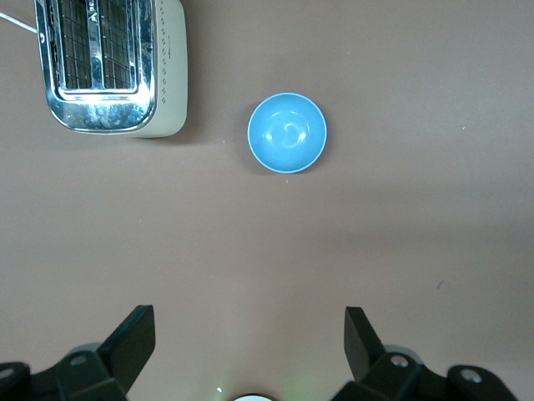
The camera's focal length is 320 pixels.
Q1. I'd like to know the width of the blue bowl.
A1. 0.137m.

